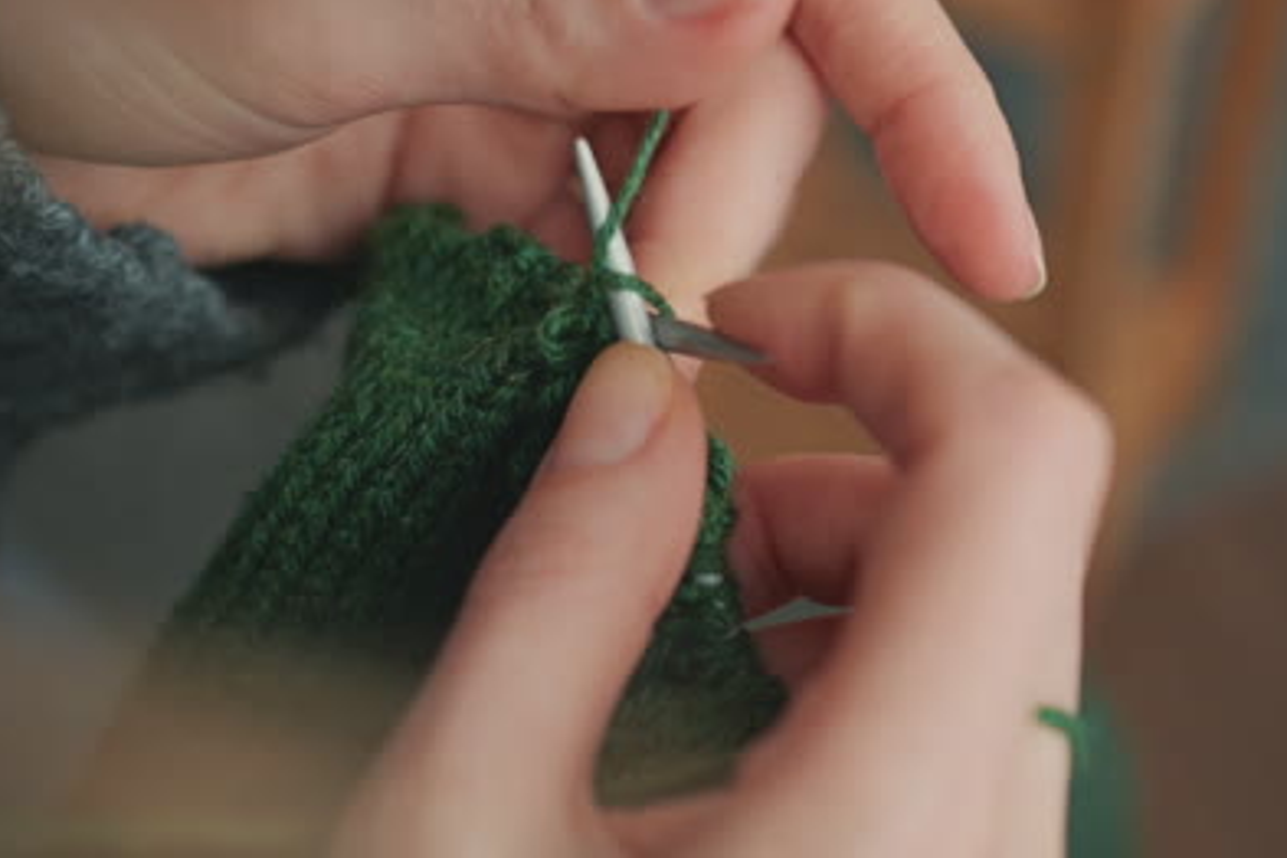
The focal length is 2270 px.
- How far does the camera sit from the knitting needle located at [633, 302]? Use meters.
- 0.282 m.
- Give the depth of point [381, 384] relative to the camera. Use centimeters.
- 29.3 cm.
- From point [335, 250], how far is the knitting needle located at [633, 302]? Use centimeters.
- 9.3 cm.
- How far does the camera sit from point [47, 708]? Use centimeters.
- 35.3 cm.
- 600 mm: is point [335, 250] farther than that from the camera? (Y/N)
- N.
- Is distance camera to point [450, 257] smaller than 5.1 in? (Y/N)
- N.
